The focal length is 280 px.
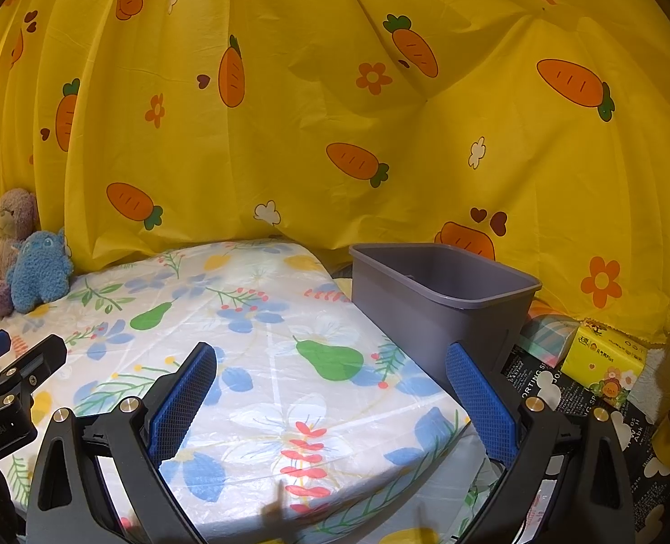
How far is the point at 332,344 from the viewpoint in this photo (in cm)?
33.0

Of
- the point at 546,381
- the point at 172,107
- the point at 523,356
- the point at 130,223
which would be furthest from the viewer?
the point at 130,223

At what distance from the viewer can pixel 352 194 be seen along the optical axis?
2.245 feet

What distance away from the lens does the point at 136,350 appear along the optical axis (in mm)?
289

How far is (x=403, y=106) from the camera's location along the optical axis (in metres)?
0.592

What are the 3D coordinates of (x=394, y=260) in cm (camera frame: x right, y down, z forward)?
(10.3, -1.9, 47.4)

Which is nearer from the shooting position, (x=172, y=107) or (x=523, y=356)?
(x=523, y=356)

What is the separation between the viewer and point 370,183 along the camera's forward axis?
682 mm

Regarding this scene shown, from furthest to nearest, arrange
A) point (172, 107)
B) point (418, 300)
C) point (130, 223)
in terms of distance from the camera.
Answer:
point (130, 223) → point (172, 107) → point (418, 300)

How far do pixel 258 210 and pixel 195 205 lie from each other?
0.148 metres

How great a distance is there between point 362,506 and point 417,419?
3.74 inches

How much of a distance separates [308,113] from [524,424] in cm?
68.6

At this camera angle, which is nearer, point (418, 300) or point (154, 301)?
point (418, 300)

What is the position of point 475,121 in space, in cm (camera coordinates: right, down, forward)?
(30.1, -31.9, 47.9)

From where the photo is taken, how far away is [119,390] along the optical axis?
22.2 centimetres

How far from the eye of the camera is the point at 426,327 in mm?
280

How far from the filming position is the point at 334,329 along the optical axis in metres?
0.359

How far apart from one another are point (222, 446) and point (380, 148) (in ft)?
2.215

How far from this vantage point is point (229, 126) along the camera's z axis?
46.0cm

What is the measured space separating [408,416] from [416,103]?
2.231 feet

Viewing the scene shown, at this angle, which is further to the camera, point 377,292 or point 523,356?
point 523,356

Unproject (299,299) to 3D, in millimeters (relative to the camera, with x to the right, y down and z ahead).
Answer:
(-55, 43, 428)

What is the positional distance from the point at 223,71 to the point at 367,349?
54.6cm
